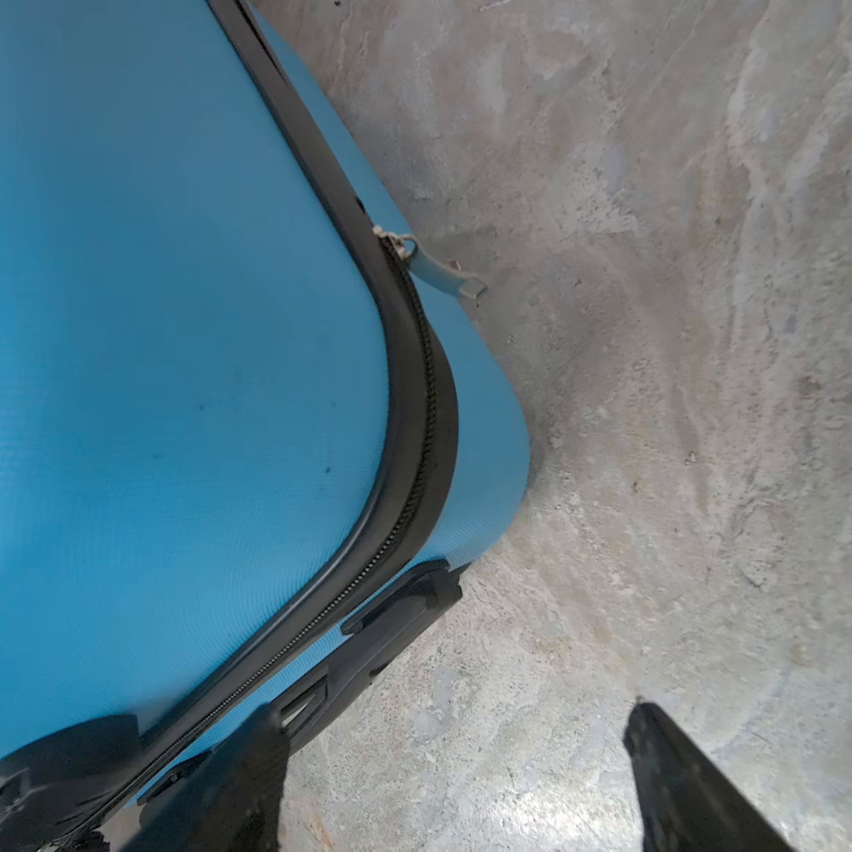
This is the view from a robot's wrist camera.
lateral gap from the fingertips to the luggage: Left 5 cm.
gripper advance to level with the luggage: 1 cm.
wrist image vertical delta from the tool axis to the luggage: Up 5 cm.
